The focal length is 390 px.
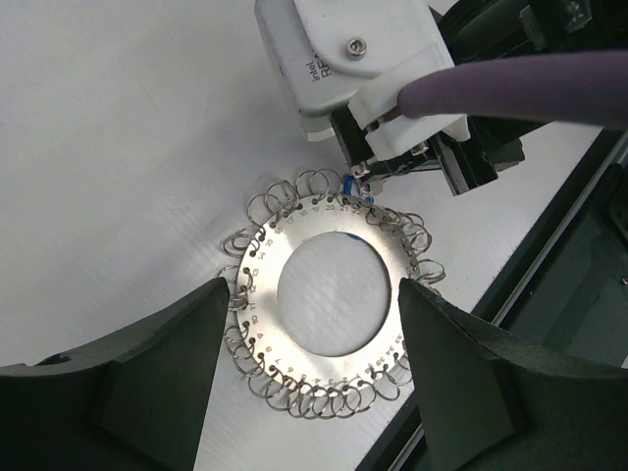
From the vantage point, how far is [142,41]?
0.761 feet

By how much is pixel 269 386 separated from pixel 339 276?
8.6 centimetres

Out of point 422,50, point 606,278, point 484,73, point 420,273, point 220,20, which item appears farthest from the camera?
point 606,278

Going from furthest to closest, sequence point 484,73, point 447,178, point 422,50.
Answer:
point 447,178 > point 422,50 > point 484,73

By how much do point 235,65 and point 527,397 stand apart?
0.253 m

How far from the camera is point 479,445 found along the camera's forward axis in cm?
7.8

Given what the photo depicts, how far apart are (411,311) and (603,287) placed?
0.339 meters

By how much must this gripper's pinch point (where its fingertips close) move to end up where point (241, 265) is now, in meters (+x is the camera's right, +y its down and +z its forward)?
(-0.046, -0.002, 0.095)

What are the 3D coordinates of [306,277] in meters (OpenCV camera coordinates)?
(-0.007, 0.024, 0.262)

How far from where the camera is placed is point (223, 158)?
24.6cm

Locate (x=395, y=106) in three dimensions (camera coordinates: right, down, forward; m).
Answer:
(0.021, -0.036, 0.103)

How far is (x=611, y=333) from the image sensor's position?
36.7cm

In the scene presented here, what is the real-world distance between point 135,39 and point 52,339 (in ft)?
0.591

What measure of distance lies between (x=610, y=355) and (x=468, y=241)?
0.198m

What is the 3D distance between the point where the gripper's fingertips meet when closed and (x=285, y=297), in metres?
0.110

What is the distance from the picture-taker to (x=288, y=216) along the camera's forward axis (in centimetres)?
25.9

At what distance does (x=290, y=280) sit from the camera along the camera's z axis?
25.8cm

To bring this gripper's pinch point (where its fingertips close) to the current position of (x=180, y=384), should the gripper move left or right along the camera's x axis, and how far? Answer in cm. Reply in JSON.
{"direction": "left", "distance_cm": 3.4}

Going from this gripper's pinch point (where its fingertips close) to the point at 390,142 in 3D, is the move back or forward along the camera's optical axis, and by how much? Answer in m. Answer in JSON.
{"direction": "back", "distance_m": 0.038}

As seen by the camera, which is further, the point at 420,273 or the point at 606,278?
the point at 606,278

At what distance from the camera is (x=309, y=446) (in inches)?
10.10

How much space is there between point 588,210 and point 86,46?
43.0 centimetres

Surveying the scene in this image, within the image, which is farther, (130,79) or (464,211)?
(464,211)

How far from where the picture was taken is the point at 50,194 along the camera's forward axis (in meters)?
0.210

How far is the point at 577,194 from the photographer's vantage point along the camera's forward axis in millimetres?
372

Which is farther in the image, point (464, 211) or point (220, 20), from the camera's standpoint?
point (464, 211)

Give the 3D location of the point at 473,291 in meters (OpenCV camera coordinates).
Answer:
(0.129, 0.041, 0.315)
